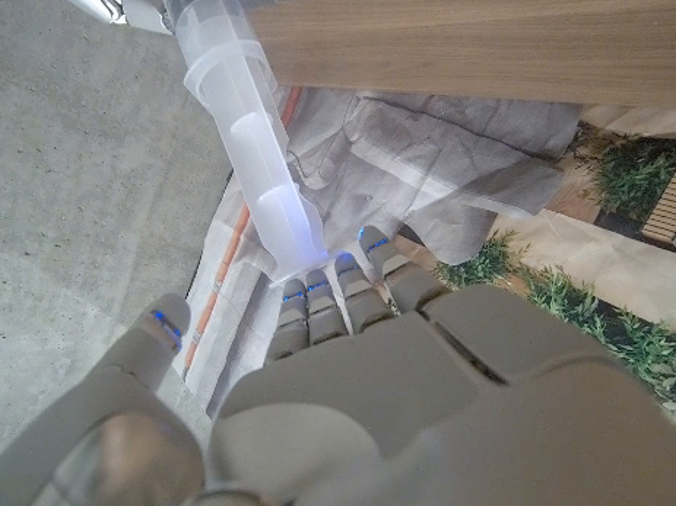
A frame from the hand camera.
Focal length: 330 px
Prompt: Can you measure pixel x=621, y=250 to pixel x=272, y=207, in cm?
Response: 43.9 centimeters

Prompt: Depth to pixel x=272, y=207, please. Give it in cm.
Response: 17.5 centimeters

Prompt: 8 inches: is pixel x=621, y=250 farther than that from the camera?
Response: yes

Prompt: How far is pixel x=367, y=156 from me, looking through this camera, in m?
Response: 0.673 meters

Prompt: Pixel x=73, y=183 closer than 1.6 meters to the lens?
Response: yes

